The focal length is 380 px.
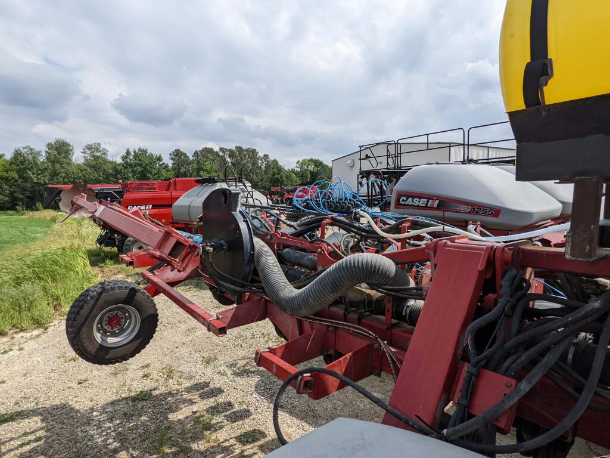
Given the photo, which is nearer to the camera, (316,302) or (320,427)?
(320,427)

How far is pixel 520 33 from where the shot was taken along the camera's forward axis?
1.21m

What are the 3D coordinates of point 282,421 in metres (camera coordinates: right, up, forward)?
(-0.18, -1.57, 3.09)

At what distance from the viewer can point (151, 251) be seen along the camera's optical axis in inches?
131

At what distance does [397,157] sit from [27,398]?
7797mm

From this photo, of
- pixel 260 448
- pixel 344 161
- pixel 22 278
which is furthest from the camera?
pixel 344 161

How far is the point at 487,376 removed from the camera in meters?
1.33

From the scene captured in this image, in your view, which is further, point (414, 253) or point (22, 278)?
point (22, 278)

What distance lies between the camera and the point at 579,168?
1.16m

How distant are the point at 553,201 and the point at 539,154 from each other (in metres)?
2.83

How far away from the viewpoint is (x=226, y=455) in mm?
2758

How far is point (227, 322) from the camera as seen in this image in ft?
8.70

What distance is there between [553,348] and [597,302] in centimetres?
21

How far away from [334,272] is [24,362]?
4.29 m

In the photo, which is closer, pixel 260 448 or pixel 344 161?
pixel 260 448

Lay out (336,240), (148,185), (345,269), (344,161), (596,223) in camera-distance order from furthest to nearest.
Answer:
(344,161), (148,185), (336,240), (345,269), (596,223)

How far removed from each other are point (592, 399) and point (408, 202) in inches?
95.6

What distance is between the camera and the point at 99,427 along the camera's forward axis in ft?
10.2

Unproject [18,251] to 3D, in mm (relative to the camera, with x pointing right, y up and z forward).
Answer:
(-6691, -535, 8844)

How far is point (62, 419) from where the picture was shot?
324 centimetres

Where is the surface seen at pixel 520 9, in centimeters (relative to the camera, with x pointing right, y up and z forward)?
(69, 70, 121)

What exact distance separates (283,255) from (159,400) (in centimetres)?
176

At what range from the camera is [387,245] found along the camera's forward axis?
151 inches
